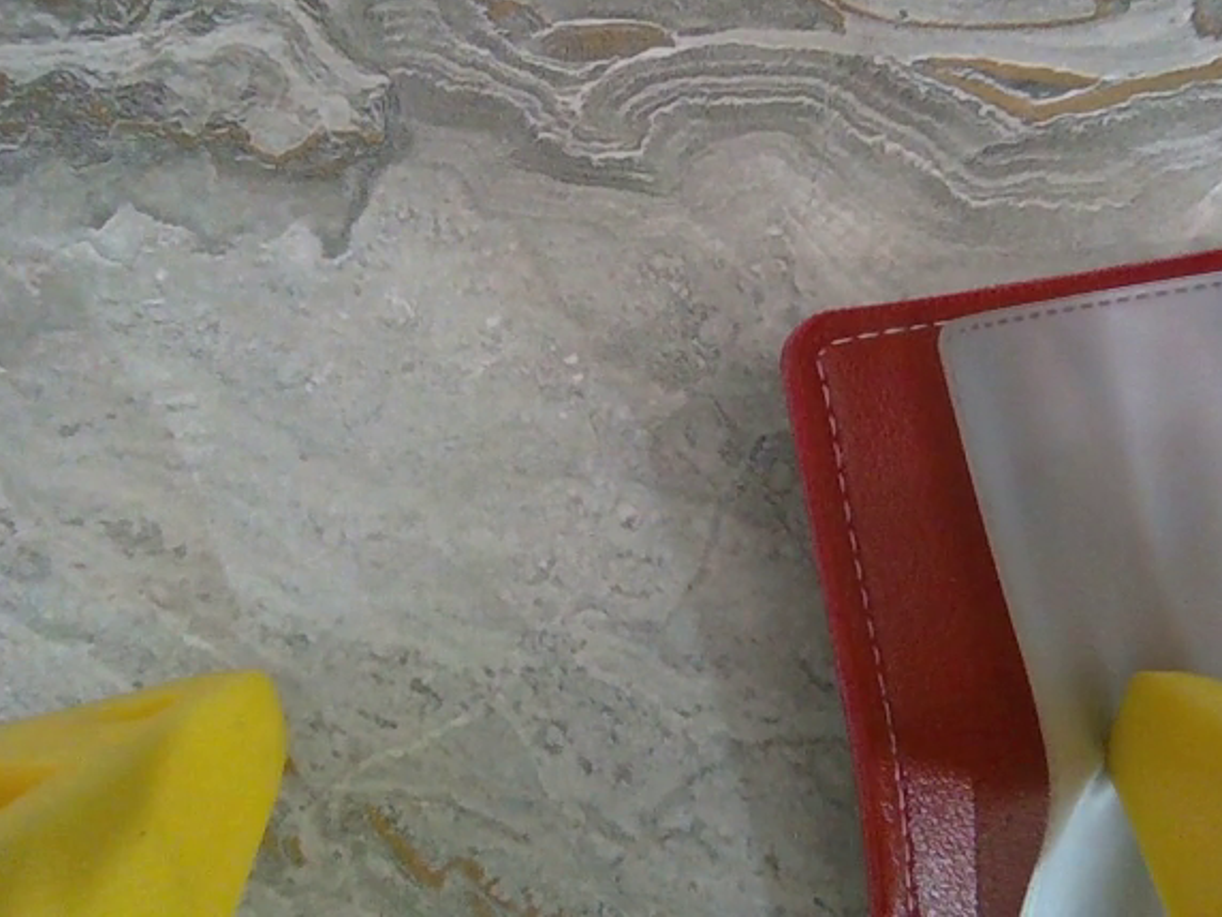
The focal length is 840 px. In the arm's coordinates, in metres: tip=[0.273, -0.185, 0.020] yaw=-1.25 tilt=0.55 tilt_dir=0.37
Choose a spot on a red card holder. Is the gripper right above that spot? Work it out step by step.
Red card holder: pixel (947, 751)
Where the gripper would land: (698, 707)
Gap right in the image ≈ 0.027 m
Gap up in the image ≈ -0.004 m
Image right, in the arm's axes = (cos(yaw), sin(yaw)) = (cos(-1.25), sin(-1.25)) = (0.315, -0.949)
Image up, in the arm's axes = (-sin(yaw), cos(yaw)) = (0.949, 0.315)
Move = gap right × image right + gap up × image up = 0.027 × (0.315, -0.949) + (-0.004) × (0.949, 0.315) = (0.005, -0.027) m
Goal = tip + move = (0.273, -0.185) + (0.005, -0.027) = (0.278, -0.212) m
Length of the move = √(0.005² + (-0.027)²) = 0.027 m
Lined up (within 0.02 m)? 0.027 ≥ 0.02, so no
